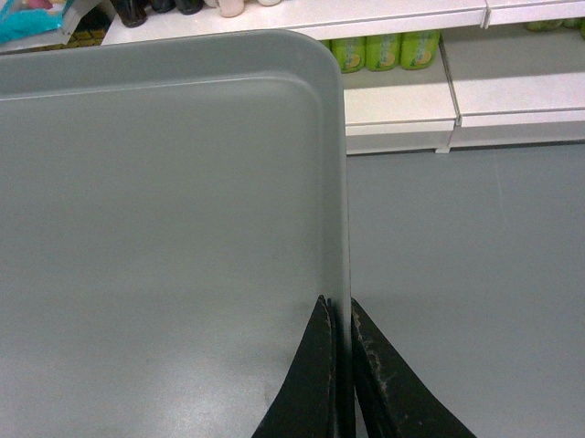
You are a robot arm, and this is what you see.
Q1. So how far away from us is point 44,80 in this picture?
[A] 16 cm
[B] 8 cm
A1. A

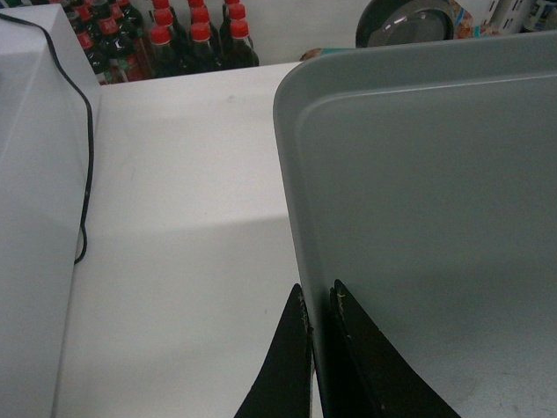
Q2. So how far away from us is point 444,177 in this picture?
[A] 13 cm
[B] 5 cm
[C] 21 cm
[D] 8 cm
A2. A

